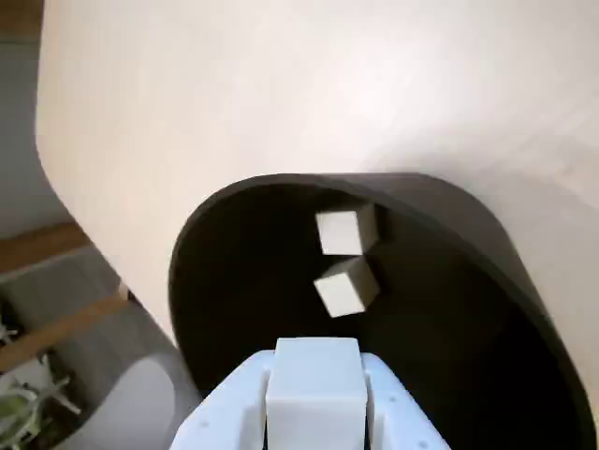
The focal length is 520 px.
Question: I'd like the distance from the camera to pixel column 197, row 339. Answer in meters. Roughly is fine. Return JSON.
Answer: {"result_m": 0.17}

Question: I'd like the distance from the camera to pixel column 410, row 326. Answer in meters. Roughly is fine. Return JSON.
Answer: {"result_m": 0.23}

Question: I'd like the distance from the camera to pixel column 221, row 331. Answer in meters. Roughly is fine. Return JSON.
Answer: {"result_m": 0.19}

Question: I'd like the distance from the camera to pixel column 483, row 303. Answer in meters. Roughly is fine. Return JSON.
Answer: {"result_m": 0.20}

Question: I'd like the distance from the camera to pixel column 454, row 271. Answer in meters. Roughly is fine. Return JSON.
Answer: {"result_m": 0.21}

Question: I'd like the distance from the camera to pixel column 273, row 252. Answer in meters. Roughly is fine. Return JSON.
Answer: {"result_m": 0.21}

